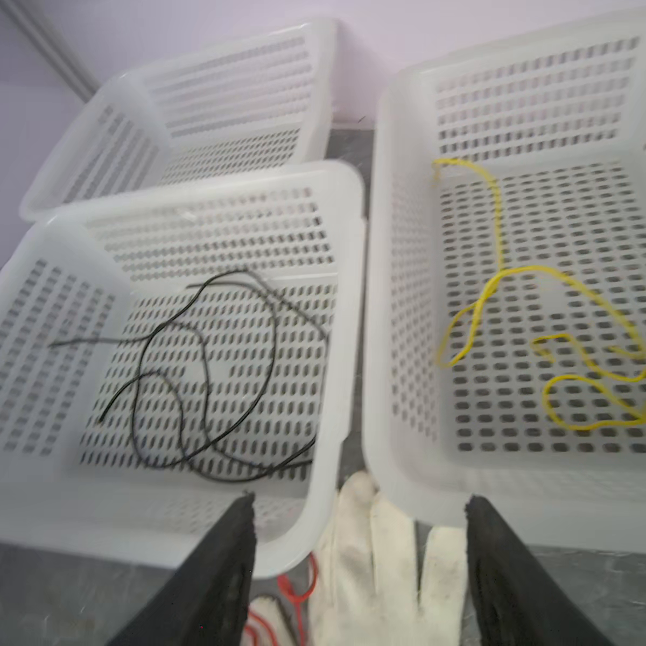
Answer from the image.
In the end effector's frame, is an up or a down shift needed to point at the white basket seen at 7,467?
down
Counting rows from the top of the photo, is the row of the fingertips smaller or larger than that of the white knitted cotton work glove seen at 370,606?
smaller
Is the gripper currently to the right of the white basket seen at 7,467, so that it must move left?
yes
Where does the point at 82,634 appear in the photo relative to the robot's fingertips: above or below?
below
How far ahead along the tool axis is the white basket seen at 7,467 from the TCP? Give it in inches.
6.5 in
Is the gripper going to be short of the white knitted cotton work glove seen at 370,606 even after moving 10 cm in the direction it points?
no
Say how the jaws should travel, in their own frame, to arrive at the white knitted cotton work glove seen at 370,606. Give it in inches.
0.3 in to the right; 6.9 in down; 2.6 in forward
